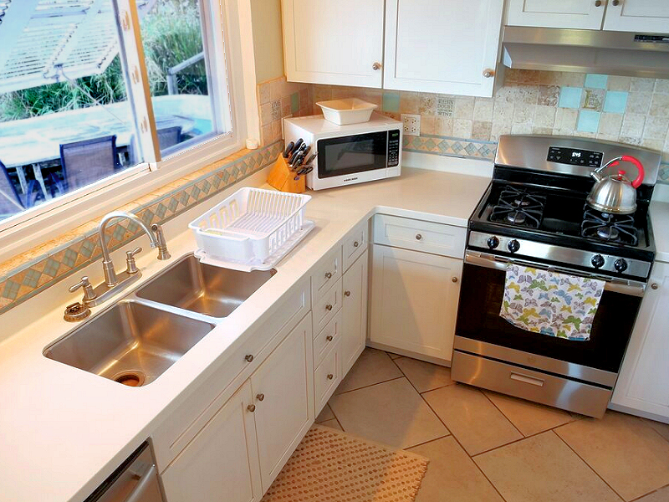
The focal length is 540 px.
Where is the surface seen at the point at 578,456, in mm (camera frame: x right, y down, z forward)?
(1035, 872, 2286)

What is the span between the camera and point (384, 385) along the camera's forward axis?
2685 mm

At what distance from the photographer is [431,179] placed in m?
2.76

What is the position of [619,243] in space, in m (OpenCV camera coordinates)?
(1.09, -0.03, 2.06)

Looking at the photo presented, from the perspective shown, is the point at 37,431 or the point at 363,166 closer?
the point at 37,431

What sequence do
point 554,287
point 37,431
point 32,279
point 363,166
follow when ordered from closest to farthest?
1. point 37,431
2. point 32,279
3. point 554,287
4. point 363,166

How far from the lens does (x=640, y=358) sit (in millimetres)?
2260

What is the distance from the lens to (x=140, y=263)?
1957 mm

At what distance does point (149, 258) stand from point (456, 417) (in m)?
1.52

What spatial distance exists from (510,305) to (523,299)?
0.22 feet

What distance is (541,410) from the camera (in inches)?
99.5

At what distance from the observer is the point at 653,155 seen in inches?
93.5

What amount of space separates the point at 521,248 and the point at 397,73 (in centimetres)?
96

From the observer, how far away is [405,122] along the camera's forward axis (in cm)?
285

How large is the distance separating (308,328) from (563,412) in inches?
52.2

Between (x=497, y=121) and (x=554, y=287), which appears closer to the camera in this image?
(x=554, y=287)

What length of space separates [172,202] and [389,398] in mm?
1356

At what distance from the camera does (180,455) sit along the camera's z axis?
145cm

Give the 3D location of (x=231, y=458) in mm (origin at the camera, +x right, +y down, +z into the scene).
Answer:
(-320, 641, 1689)

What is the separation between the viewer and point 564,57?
2.09 m

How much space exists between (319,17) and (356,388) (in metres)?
1.76

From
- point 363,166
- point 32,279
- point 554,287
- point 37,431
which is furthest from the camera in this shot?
point 363,166
